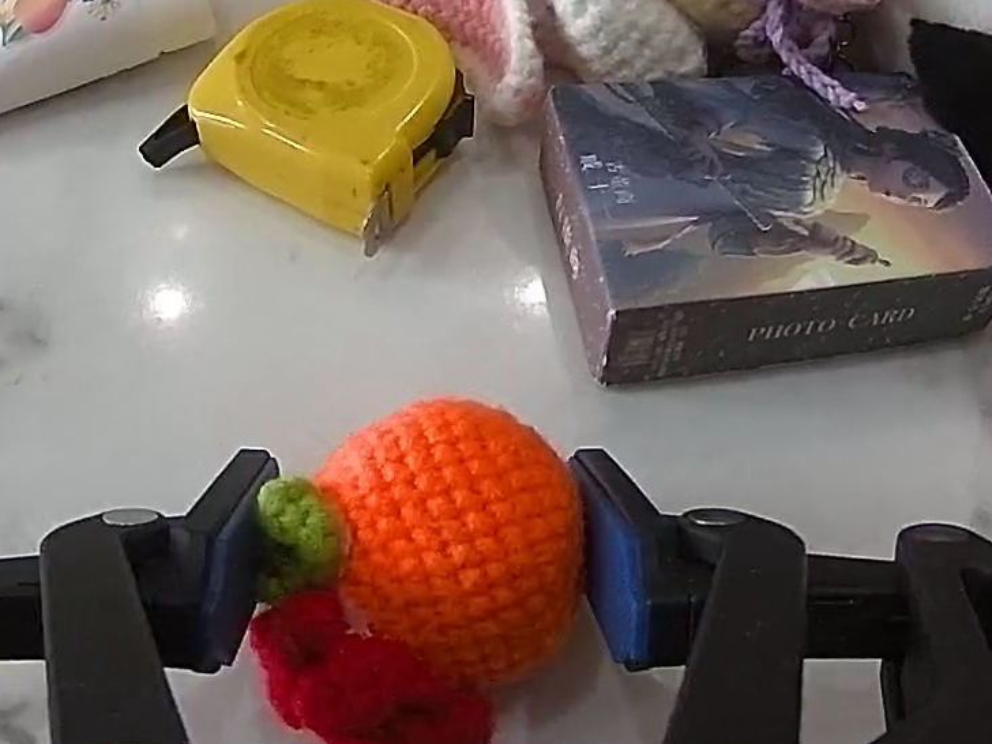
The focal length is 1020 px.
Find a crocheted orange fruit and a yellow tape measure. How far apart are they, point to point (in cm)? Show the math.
Crocheted orange fruit: at (459, 558), depth ~ 11.6 cm
Yellow tape measure: at (327, 101), depth ~ 19.7 cm
Offset across the image ~ 6.8 cm
Depth offset = 19.7 - 11.6 = 8.1 cm
Straight-line distance = sqrt(offset across the image**2 + depth offset**2) = sqrt(6.8**2 + 8.1**2) = 10.6 cm
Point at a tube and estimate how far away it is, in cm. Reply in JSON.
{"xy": [3, 45], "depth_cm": 21.5}
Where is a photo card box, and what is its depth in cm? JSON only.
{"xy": [763, 225], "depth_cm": 16.8}
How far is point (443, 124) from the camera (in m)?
0.201
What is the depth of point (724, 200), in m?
0.172
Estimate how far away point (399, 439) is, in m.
0.127
